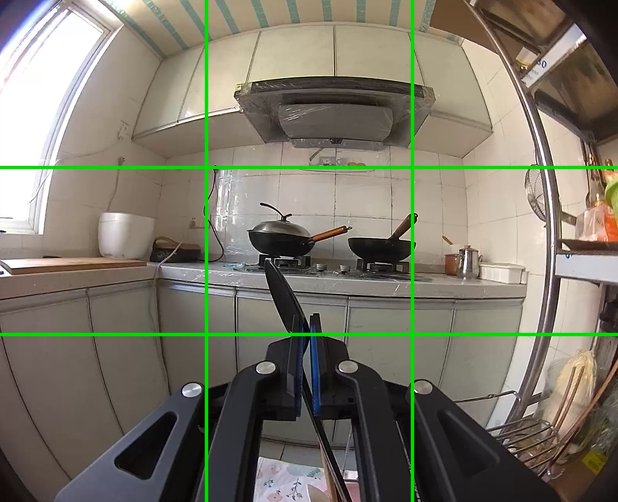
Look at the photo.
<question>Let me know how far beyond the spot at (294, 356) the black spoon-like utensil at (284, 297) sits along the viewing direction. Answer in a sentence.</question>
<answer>The black spoon-like utensil at (284, 297) is 1.4in farther back.</answer>
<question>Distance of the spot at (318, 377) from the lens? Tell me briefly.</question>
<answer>3.0in, roughly.</answer>
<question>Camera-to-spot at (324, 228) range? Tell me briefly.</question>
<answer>Close to 52.5in.</answer>
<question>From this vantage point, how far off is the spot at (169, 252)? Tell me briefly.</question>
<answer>Close to 40.7in.</answer>
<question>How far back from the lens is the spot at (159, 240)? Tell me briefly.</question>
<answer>42.1in from the camera.</answer>
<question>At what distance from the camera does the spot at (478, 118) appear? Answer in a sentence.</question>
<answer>It's roughly 31.5in from the lens.</answer>
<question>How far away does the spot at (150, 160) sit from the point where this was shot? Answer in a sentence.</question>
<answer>It's about 50.7in away.</answer>
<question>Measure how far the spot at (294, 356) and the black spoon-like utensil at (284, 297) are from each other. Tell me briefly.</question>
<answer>1.6in or so.</answer>
